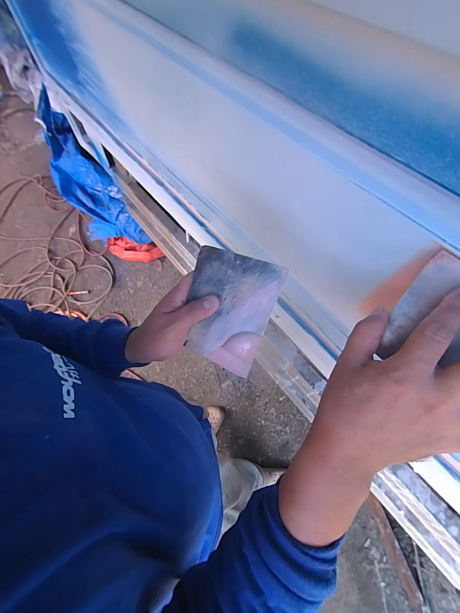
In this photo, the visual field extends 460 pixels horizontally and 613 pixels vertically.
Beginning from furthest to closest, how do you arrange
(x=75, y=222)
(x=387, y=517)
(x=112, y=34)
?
(x=75, y=222) → (x=387, y=517) → (x=112, y=34)

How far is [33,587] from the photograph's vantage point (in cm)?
16.0

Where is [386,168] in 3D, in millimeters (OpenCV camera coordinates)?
(130, -115, 217)

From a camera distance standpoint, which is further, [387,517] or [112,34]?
[387,517]

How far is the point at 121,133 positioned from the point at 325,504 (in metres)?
0.869

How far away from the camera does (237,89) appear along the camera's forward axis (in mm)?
303

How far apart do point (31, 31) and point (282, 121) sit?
1158mm

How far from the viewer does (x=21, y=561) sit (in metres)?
0.163

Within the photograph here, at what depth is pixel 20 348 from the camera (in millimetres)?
255

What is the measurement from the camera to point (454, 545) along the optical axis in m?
0.554

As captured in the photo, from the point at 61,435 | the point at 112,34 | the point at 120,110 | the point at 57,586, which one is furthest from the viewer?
the point at 120,110

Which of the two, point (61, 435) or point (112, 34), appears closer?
point (61, 435)

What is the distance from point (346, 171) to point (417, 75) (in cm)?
8.5

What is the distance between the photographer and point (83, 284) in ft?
5.662

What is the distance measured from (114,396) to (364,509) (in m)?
1.405

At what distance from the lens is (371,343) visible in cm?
22.2

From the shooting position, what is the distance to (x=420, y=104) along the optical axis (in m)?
0.175

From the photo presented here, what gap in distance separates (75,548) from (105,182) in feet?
5.217

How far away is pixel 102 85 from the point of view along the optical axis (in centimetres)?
61.9

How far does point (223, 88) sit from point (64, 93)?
0.923 m

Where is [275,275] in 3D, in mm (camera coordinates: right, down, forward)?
(48, -32, 273)

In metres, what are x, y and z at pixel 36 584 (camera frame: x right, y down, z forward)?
(-0.121, 0.173, 0.162)

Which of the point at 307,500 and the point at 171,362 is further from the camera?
the point at 171,362
